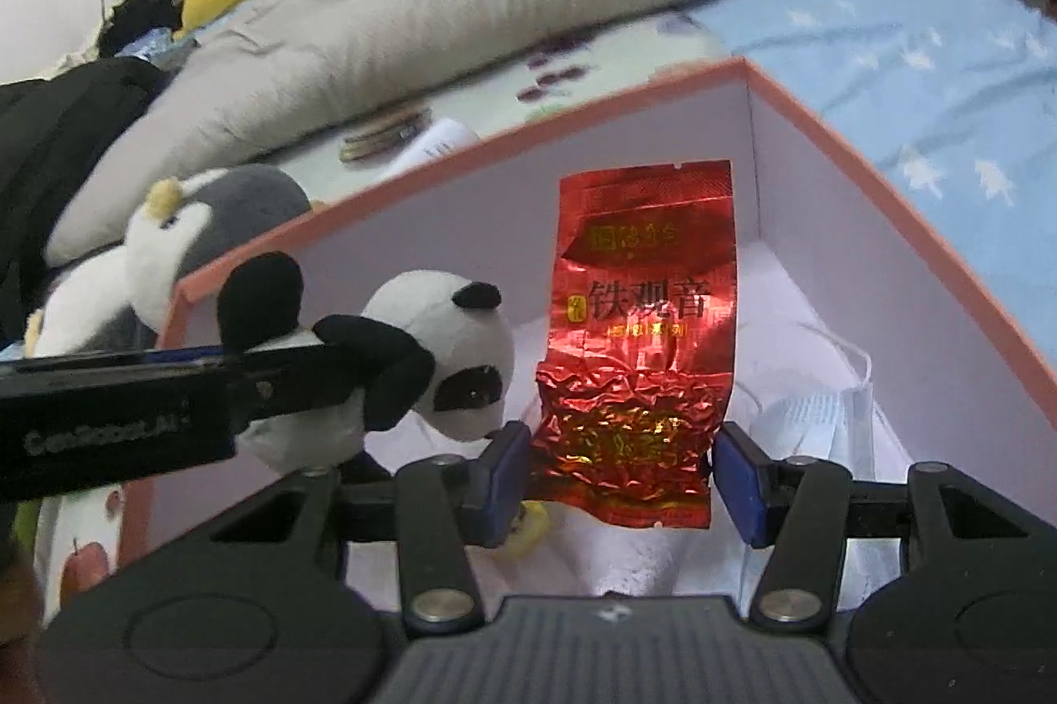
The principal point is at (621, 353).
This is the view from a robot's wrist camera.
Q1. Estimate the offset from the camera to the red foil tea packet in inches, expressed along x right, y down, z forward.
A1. (0.2, 0.5, 6.0)

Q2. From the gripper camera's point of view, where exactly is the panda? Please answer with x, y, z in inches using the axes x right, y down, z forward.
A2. (-2.2, 0.7, 7.3)

